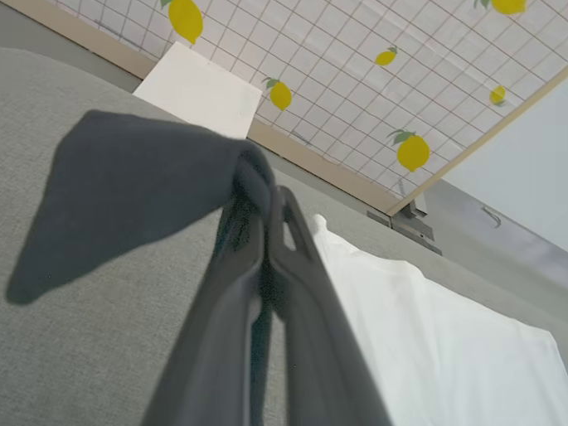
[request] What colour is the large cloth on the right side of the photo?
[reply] The large cloth is white.
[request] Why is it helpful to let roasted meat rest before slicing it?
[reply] Resting helps the meat hold on to its juices when it is cut.
[request] Where along the depth axis is the surface at (426, 353), counting from the camera in centimeters? Round it.
[reply] roughly 39cm
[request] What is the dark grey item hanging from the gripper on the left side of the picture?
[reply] A piece of dark cloth
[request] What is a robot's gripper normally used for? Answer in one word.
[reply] Grasping
